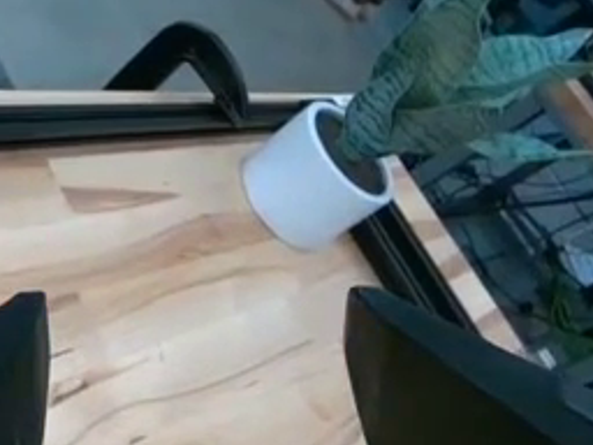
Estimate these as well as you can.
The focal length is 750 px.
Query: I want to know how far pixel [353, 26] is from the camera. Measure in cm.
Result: 405.1 cm
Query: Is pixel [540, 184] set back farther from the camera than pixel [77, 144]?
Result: yes
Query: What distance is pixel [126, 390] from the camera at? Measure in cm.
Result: 40.9 cm
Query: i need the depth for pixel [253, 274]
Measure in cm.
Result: 55.8 cm
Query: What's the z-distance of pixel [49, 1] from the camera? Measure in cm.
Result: 215.5 cm
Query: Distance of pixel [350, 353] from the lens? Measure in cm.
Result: 11.0 cm
